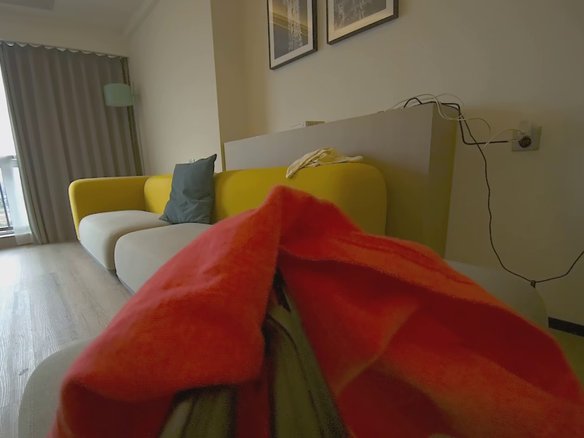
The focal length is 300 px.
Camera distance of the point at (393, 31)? Depth: 151.9 centimeters.
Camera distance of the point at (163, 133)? Depth: 279.0 centimeters.
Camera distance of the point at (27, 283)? Depth: 172.5 centimeters.
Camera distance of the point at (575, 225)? Depth: 115.1 centimeters.
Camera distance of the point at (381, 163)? Depth: 131.5 centimeters.
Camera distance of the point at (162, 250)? Depth: 115.2 centimeters.
